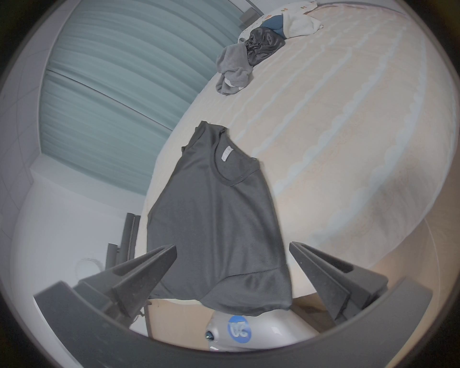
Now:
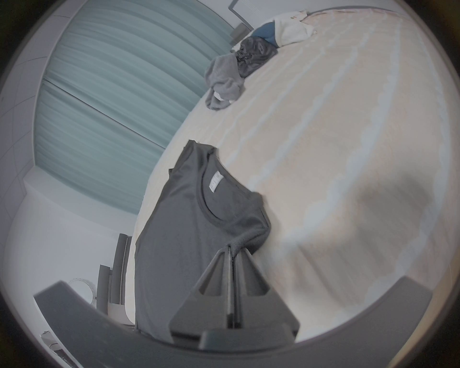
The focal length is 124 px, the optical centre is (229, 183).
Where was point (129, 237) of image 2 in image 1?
[137, 216]
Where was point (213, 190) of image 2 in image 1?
[224, 160]
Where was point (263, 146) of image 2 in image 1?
[264, 127]
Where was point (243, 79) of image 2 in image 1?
[252, 67]
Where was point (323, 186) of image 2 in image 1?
[300, 153]
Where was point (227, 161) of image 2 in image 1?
[236, 138]
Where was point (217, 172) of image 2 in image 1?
[228, 147]
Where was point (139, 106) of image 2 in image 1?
[147, 88]
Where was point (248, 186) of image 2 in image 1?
[251, 155]
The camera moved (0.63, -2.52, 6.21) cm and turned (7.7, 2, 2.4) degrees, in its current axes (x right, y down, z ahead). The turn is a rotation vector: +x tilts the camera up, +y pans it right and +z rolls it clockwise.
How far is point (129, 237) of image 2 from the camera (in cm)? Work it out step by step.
Match in image 1: (137, 216)
Lens distortion: too large to triangulate
Estimated depth ≈ 176.0 cm
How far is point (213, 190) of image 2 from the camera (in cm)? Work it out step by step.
Match in image 1: (224, 160)
Lens distortion: small
With the camera's turn undone = (224, 160) rotated by (-7.7, -2, -2.4) degrees = (219, 177)
Shift in y = 177 - 190 = -13 px
Pixels from centre = 177 - 183 = -6 px
Depth = (focal length · move down - pixels from centre · move ahead) / shift = (124 · (-2.52) - (-6) · 6.21) / (-13) = (-312.48 - (-37.26)) / (-13) = -275.22 / (-13) = 21.2 cm
